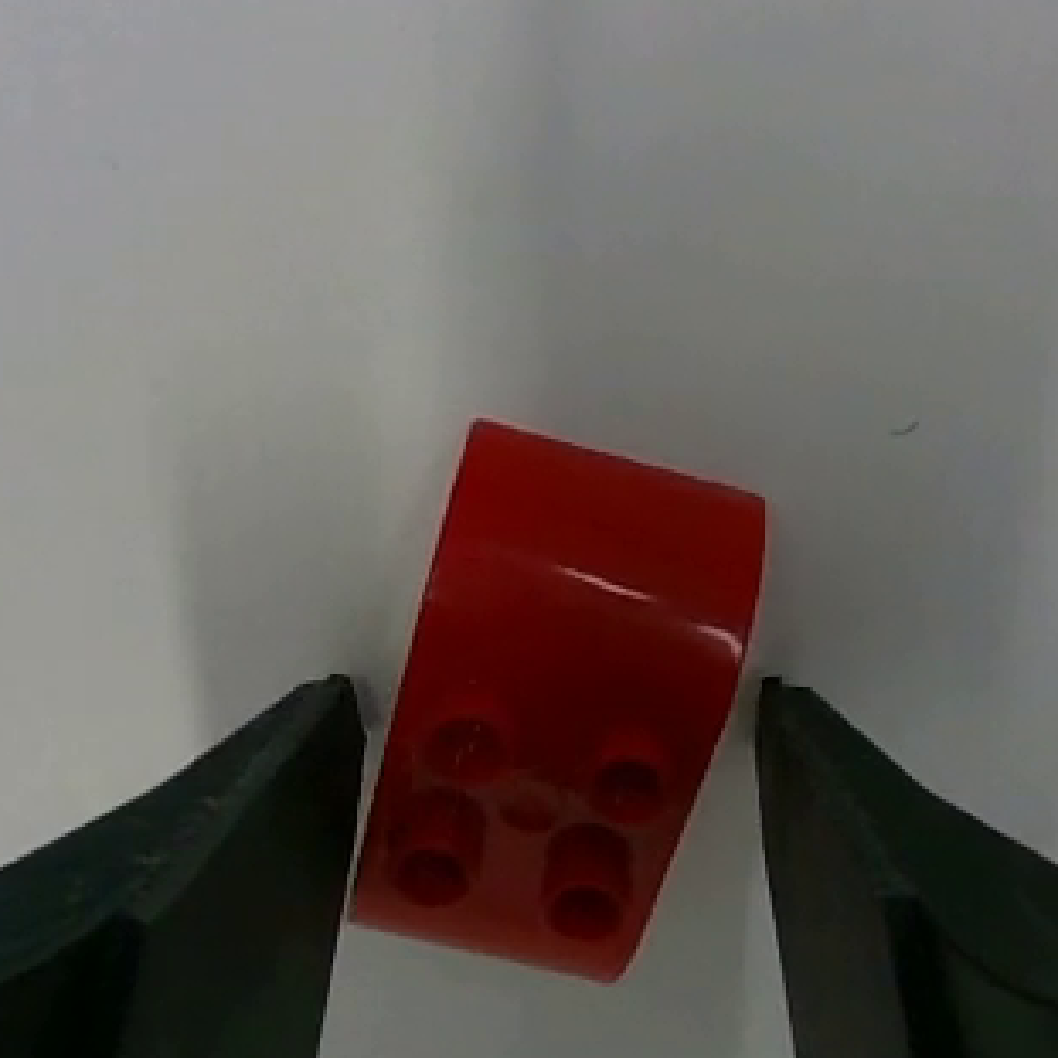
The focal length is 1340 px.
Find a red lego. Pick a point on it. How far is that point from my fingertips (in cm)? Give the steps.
Where the fingertips would meet: at (554, 718), depth ≈ 14.9 cm
Red lego: at (580, 586), depth ≈ 12.4 cm
Forward = object depth − fingertip depth = 12.4 − 14.9 = -2.5 cm
Right of the fingertips ≈ 0.3 cm
Down from the fingertips ≈ -1.5 cm
Total distance = √(forward² + right² + down²) = √((-2.5)² + 0.3² + (-1.5)²) = 2.9 cm
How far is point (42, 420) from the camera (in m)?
0.136
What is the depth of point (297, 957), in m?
0.116
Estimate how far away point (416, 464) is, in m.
0.137
